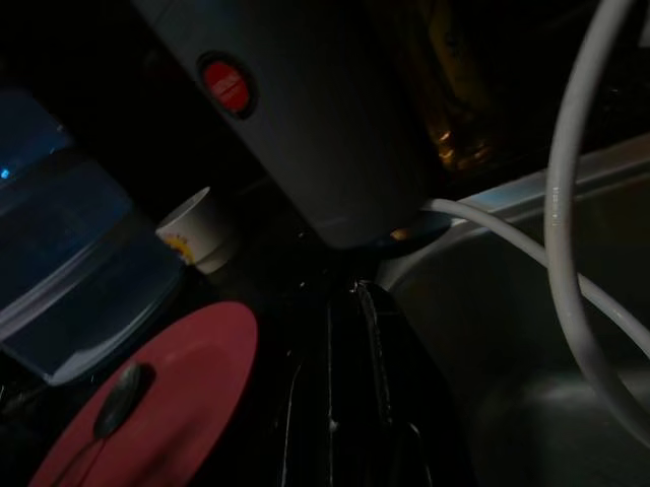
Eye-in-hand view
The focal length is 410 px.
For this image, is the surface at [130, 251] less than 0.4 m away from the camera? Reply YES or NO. NO
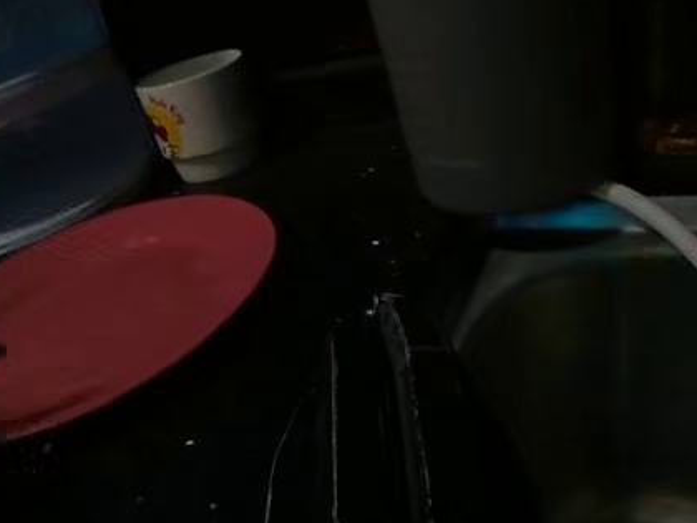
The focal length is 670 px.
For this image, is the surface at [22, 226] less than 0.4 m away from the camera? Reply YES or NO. NO
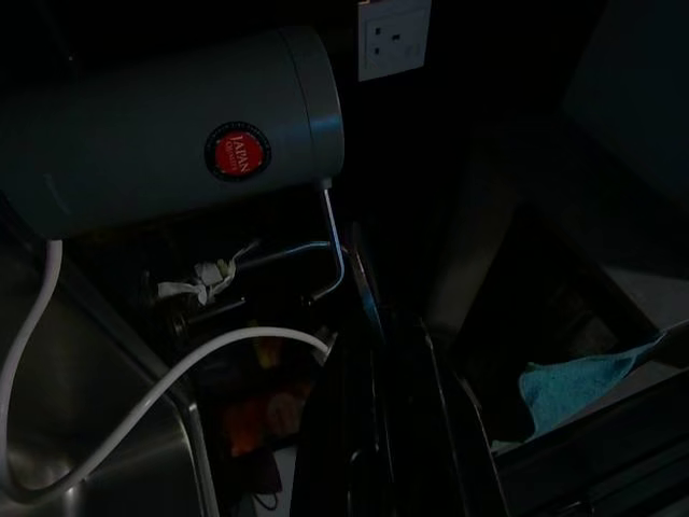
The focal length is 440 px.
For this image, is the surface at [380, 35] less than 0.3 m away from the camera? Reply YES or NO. NO
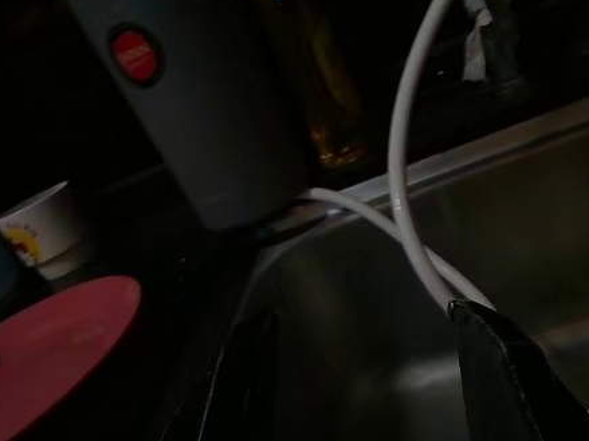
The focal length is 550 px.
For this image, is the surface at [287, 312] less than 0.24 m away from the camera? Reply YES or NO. NO
